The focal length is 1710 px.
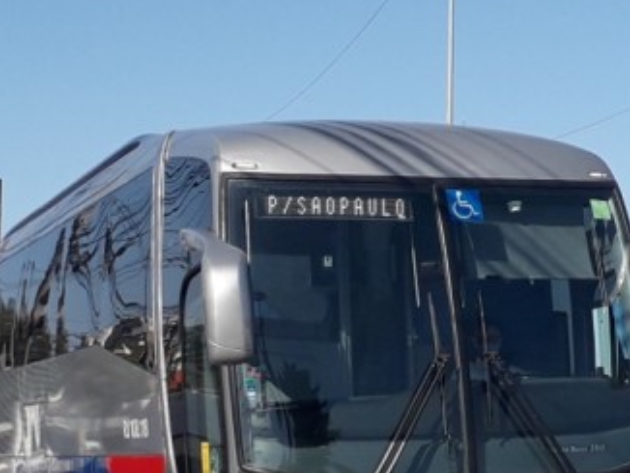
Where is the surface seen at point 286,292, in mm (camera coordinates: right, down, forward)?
(-151, 302, 9206)

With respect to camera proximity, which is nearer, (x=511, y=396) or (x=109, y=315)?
(x=511, y=396)

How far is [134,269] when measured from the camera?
36.3 feet

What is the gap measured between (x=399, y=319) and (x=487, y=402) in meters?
0.65

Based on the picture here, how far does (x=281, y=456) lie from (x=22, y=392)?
6482 mm

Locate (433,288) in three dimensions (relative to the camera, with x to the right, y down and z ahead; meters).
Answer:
(0.65, 0.28, 9.31)

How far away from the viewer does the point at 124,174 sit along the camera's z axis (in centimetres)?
1185

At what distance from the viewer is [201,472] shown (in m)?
9.35

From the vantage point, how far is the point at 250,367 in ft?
29.6

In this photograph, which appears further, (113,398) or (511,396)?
(113,398)

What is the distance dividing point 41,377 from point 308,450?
5.58 m

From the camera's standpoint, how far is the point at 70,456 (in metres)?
12.8

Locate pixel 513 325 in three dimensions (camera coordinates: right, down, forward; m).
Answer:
(1.09, 0.49, 9.36)

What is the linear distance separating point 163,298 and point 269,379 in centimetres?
143

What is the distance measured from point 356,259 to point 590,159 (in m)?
1.75

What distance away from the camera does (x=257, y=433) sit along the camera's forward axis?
8.90 meters

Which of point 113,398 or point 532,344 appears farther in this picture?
point 113,398

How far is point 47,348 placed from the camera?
13822 millimetres

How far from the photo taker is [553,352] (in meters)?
9.39

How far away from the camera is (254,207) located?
9408 millimetres

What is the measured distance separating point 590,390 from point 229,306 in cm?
224
